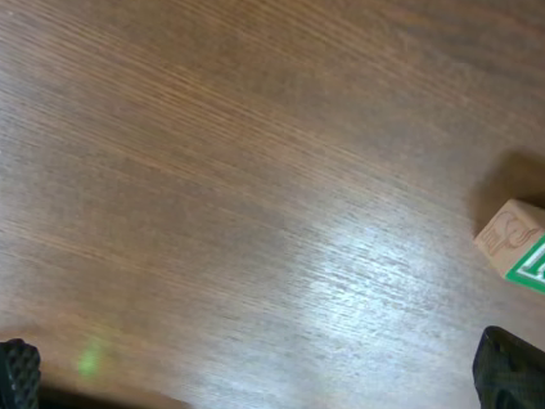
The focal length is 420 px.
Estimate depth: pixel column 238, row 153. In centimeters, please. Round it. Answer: 20 cm.
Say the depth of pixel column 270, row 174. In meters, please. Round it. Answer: 0.21 m.
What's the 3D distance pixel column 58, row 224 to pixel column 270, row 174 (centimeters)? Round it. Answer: 12 cm.
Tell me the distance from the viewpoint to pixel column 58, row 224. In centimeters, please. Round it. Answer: 22 cm.
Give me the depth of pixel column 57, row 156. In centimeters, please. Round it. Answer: 20 cm.
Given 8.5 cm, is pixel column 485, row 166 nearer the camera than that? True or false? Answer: False.
